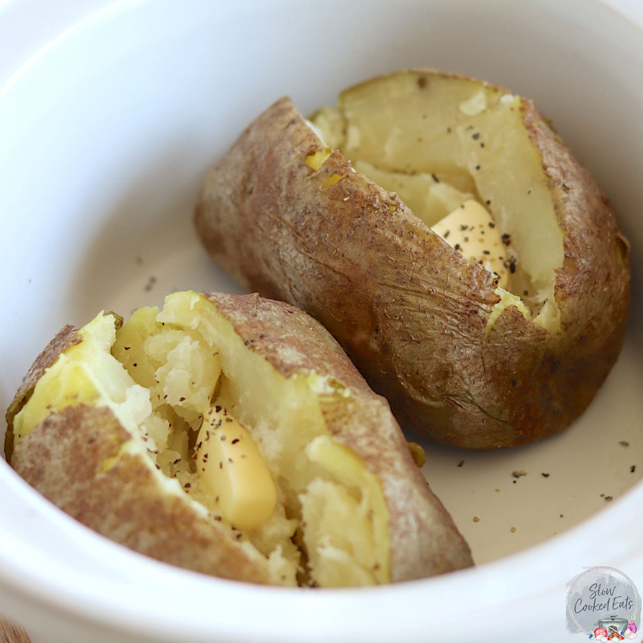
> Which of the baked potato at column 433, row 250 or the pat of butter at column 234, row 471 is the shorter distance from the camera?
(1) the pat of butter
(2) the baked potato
1
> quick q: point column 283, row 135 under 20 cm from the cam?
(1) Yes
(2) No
2
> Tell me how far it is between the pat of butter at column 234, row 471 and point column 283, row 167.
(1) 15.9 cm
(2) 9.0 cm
2
